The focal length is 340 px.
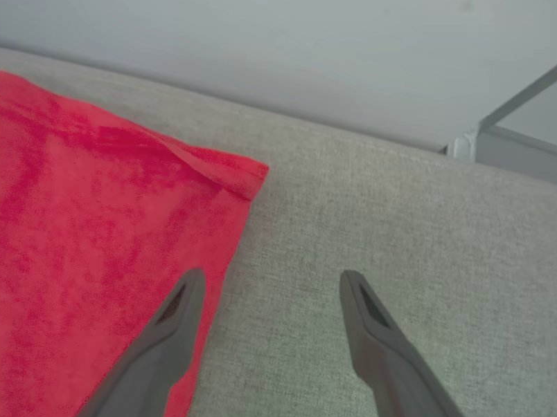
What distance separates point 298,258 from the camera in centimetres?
17.9

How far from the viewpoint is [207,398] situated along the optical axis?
150mm

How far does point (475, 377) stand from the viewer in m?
0.178

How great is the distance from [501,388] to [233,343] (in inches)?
5.64

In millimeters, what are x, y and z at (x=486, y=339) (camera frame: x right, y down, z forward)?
(112, 71, 186)

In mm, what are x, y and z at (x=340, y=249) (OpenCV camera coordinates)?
(33, 23, 185)

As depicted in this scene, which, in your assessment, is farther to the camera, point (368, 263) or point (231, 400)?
point (368, 263)

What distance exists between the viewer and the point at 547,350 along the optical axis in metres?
0.192

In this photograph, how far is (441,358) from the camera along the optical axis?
17.7 centimetres

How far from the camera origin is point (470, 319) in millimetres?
187

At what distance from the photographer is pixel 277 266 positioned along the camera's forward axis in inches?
6.89

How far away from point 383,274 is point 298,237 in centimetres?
4.9

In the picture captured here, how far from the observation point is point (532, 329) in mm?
193

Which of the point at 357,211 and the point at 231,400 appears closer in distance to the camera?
the point at 231,400

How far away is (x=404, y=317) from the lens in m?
0.179

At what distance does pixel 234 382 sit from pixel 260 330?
2.6 cm

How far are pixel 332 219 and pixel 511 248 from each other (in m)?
0.111

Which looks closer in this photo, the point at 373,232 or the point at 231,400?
the point at 231,400

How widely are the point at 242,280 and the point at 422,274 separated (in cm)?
9.8

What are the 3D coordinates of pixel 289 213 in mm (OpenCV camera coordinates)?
(6, 3, 187)

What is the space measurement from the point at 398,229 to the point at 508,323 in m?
0.080
